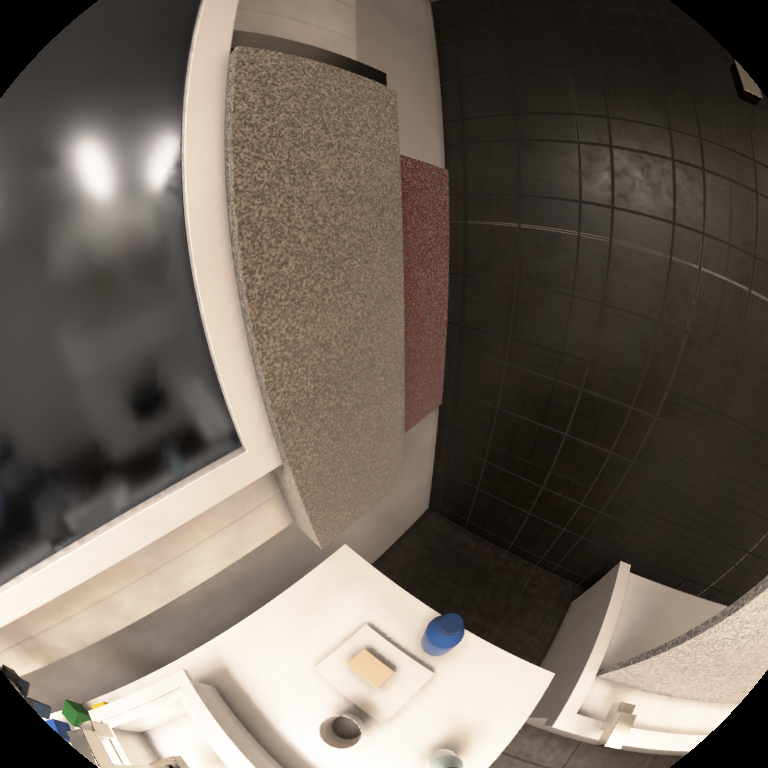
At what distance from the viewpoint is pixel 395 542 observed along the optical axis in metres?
1.504

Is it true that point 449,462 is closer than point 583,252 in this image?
No

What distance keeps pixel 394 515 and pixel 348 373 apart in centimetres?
113.6

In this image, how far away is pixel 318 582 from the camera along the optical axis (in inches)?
21.58

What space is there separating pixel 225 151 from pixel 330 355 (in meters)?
0.320

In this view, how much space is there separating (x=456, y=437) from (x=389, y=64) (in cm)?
150.9

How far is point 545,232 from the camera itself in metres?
0.712

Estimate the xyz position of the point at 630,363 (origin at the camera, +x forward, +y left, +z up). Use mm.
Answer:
(673, -775, 64)

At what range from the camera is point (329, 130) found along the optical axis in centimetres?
27.7

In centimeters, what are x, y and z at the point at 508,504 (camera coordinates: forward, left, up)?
(124.6, -61.3, -59.4)

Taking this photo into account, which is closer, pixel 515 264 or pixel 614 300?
pixel 614 300

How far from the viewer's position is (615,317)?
663 mm

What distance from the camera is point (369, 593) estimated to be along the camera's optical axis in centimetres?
52.7

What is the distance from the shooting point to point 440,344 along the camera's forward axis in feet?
2.242

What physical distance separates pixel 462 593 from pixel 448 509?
522 mm

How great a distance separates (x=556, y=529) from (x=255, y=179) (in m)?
1.582

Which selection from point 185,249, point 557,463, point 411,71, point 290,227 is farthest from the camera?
point 557,463

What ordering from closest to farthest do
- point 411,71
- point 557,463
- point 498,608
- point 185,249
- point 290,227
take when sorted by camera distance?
point 185,249, point 290,227, point 411,71, point 557,463, point 498,608

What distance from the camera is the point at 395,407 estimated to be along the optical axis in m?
0.601

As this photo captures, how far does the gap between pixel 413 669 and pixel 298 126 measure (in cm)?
88.7

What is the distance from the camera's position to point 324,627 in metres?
0.449

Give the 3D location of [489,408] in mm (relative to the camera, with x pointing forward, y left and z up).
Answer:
(1132, -435, -101)

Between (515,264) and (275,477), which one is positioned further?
(515,264)
